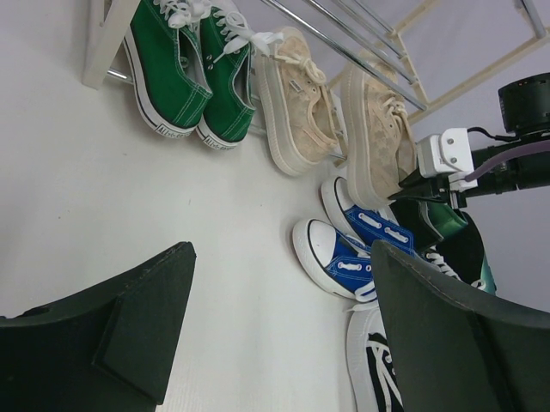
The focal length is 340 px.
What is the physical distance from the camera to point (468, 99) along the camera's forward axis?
2.607 ft

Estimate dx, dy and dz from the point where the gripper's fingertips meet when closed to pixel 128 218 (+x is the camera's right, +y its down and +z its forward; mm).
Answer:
(-152, -7, 186)

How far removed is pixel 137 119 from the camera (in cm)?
38.8

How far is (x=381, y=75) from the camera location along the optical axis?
462 millimetres

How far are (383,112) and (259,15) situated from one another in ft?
1.03

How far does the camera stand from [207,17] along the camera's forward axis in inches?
15.20

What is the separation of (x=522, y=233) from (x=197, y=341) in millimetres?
857

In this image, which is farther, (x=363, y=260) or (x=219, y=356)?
(x=363, y=260)

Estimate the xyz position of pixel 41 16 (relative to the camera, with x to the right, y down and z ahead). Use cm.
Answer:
(-25.9, -20.7, 36.1)

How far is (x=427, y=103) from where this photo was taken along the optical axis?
1.731 ft

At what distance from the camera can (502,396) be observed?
0.06 metres

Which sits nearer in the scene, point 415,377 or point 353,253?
point 415,377

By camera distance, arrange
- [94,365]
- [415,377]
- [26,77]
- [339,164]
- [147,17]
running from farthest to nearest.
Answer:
[339,164] > [147,17] > [26,77] > [415,377] > [94,365]

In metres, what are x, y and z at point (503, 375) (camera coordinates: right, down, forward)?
(0.041, 0.031, 0.060)

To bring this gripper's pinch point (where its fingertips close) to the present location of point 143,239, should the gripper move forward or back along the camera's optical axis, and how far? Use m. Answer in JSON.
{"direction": "forward", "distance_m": 0.187}

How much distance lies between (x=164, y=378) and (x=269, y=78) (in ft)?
1.50

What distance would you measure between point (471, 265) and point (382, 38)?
49.0cm

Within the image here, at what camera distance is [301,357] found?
1.337 feet

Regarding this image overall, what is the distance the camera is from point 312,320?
0.44 metres

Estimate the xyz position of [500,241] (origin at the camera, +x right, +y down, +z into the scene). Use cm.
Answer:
(57.5, 9.1, 86.3)

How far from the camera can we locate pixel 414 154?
1.620 ft

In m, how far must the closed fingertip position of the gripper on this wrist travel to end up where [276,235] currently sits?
0.32

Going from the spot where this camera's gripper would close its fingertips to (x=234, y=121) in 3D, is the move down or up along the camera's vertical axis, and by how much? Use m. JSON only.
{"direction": "up", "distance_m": 0.116}

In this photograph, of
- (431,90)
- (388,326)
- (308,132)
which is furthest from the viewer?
(431,90)

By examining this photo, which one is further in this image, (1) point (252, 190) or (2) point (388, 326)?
(1) point (252, 190)

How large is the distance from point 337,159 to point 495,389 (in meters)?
0.59
